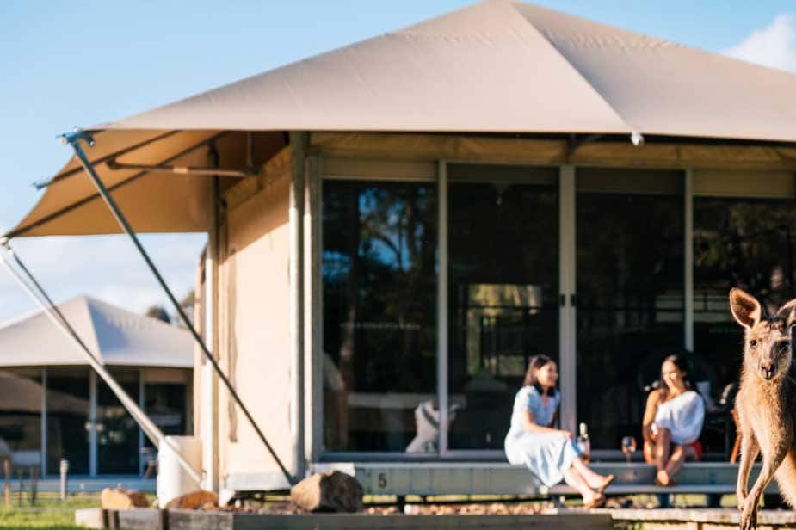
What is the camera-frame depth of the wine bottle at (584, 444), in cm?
1276.6
